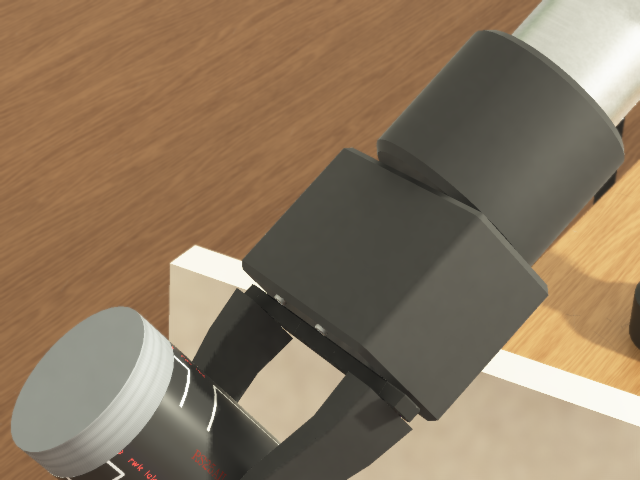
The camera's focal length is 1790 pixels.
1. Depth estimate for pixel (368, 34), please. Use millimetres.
The scene depth at pixel (368, 34) is 3413 millimeters.
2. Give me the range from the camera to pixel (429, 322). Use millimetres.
Pixel (429, 322) sits 591 millimeters from the camera.
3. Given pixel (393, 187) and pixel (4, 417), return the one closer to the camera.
For pixel (393, 187) versus pixel (4, 417), closer to the camera is pixel (393, 187).
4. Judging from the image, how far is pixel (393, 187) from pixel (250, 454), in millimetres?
Pixel (393, 187) and pixel (250, 454) are 107 millimeters apart.
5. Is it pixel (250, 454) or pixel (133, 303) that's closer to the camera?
In this photo, of pixel (250, 454) and pixel (133, 303), the one closer to the camera is pixel (250, 454).
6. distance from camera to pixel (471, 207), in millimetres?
The distance from the camera to pixel (471, 207) is 609 millimeters.
